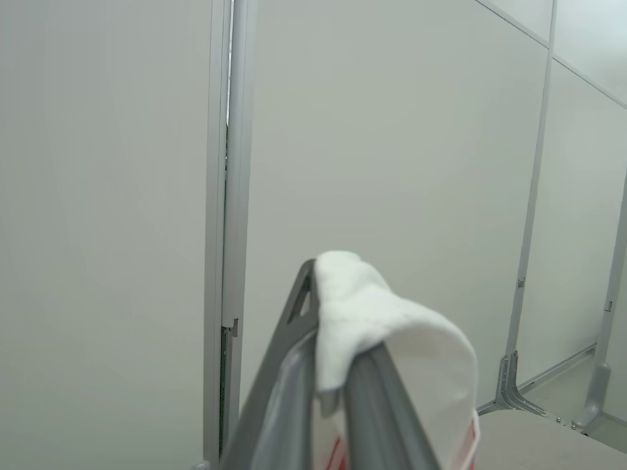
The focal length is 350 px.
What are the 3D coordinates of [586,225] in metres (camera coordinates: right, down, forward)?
(1.131, -0.041, 1.349)

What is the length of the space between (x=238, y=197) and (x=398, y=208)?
38.5 cm

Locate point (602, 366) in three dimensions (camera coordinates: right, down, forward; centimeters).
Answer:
(94.9, 43.3, 104.4)

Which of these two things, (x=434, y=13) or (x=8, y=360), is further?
(x=434, y=13)

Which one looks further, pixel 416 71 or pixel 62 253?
pixel 416 71

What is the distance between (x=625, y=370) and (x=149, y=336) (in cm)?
134.8

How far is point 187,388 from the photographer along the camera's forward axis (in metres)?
0.588

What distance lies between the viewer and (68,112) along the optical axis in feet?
1.530

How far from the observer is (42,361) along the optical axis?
0.476m

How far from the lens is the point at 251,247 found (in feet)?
2.057

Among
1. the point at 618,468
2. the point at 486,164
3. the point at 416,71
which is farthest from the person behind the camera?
the point at 486,164

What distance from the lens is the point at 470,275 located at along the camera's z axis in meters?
0.986

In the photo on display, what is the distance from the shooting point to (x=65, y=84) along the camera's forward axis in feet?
1.514

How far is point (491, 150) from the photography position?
95.9cm

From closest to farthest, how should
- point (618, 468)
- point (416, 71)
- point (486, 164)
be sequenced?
point (618, 468) < point (416, 71) < point (486, 164)

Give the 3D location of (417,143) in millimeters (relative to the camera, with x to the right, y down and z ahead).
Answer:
(246, -217, 811)

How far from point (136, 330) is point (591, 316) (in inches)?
73.34

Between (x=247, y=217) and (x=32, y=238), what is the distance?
11.75 inches

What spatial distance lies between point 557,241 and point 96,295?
1426mm

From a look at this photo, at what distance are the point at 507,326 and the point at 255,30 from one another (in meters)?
1.143

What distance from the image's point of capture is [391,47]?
29.17 inches

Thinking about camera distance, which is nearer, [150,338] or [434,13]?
[150,338]

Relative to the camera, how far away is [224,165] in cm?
58.6
